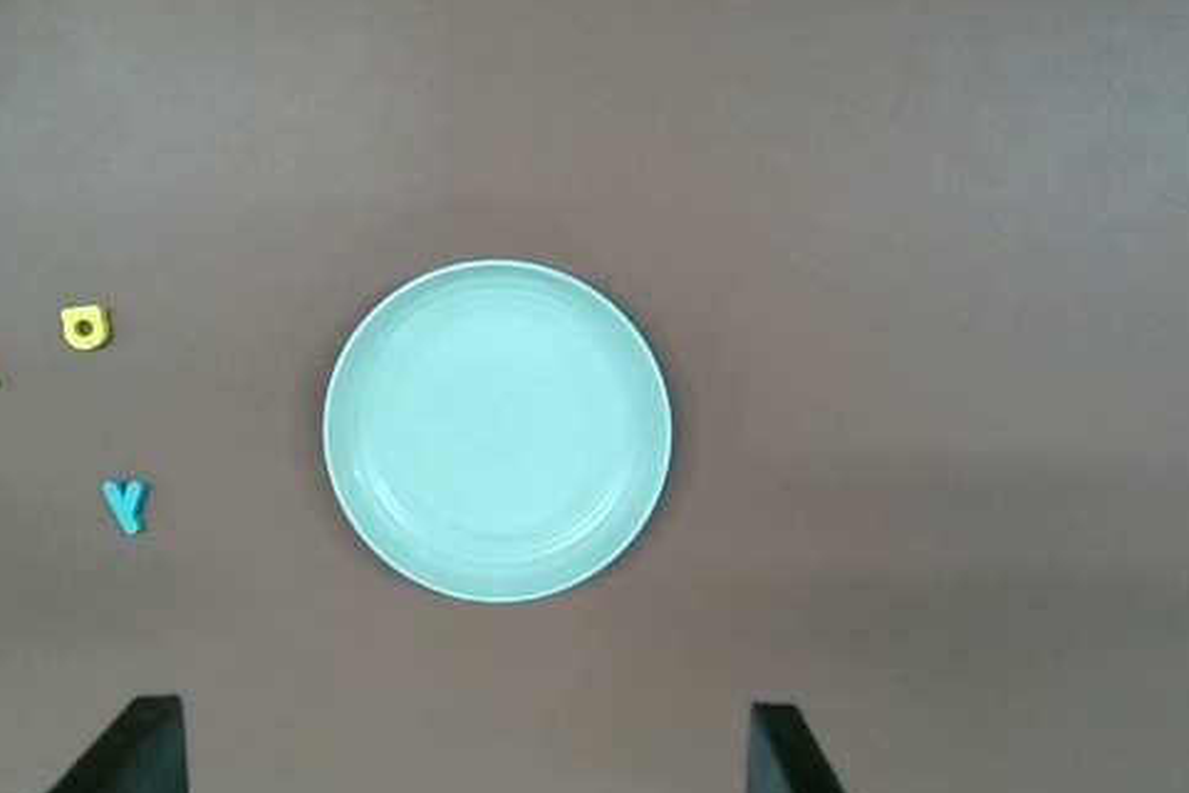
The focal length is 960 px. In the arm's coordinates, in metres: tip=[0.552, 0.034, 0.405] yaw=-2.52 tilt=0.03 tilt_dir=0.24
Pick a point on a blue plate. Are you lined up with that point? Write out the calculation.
Blue plate: at (496, 410)
Spot straight below the gripper: (534, 405)
Error right in the image ≈ -0.023 m
Error up in the image ≈ -0.002 m
Image right, in the arm's axes = (cos(yaw), sin(yaw)) = (cos(-2.52), sin(-2.52)) = (-0.813, -0.582)
Image up, in the arm's axes = (-sin(yaw), cos(yaw)) = (0.582, -0.813)
Move = error right × image right + error up × image up = -0.023 × (-0.813, -0.582) + (-0.002) × (0.582, -0.813) = (0.018, 0.015) m
Target = tip + move = (0.552, 0.034) + (0.018, 0.015) = (0.570, 0.049) m
Distance to move = √(0.018² + 0.015²) = 0.023 m
Lined up (within 0.02 m)? 0.023 ≥ 0.02, so no
